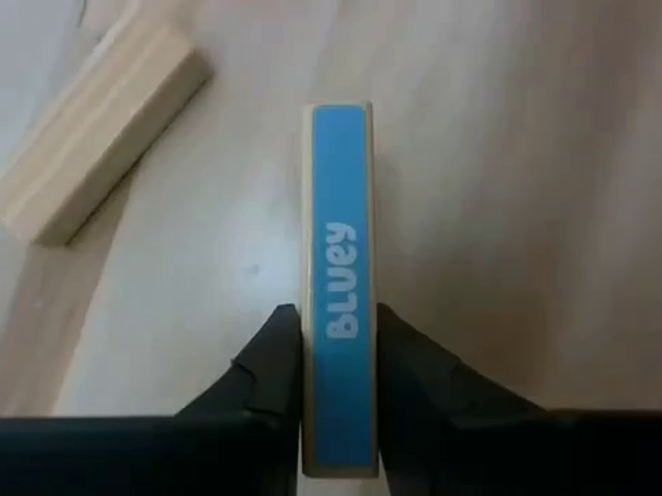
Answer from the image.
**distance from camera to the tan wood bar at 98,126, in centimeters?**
12.6 centimeters.

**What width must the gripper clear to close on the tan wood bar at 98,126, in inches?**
1.1 inches.

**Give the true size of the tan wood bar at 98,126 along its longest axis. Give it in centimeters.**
7.5 centimeters.

